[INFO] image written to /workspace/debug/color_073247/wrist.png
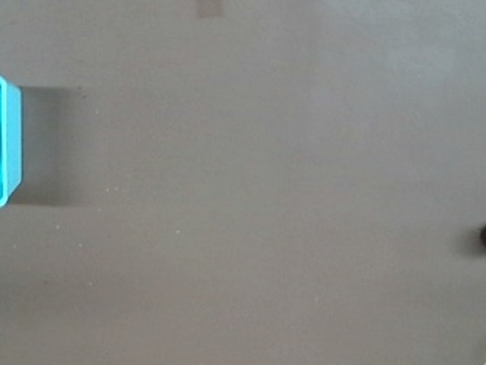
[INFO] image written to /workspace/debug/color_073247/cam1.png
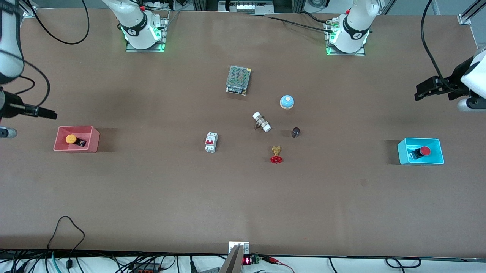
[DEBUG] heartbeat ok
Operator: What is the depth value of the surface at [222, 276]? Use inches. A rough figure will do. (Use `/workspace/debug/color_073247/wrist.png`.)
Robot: 23 inches
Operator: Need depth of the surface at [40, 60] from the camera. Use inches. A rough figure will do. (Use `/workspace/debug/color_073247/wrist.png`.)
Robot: 21 inches
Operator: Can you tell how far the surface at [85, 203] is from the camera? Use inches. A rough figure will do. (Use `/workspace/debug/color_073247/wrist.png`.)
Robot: 22 inches
